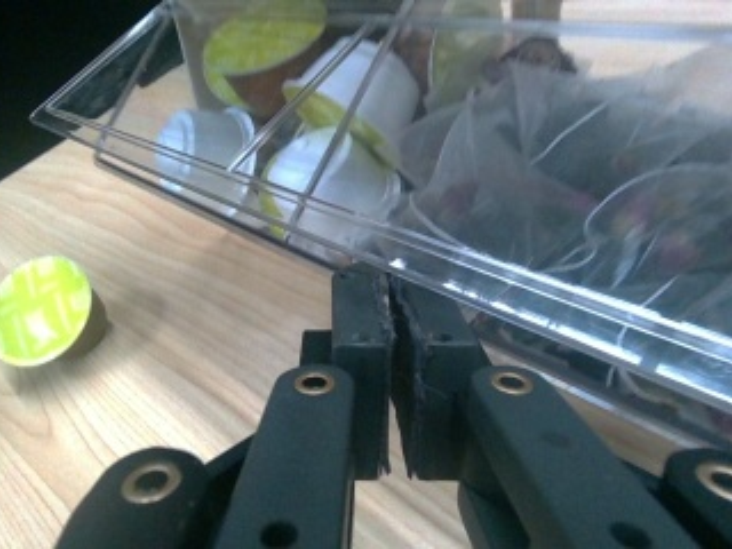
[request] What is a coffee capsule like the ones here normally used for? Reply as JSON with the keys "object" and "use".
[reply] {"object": "coffee capsule", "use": "brewing a single drink in a capsule machine"}
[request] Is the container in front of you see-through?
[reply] Yes, it's clear.
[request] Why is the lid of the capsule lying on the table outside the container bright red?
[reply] It isn't red; the lid of that capsule is yellow-green.
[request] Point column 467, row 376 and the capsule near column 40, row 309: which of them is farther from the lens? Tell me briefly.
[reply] The more distant is the capsule near column 40, row 309.
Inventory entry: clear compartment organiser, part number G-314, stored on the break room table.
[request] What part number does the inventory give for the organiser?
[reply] G-314
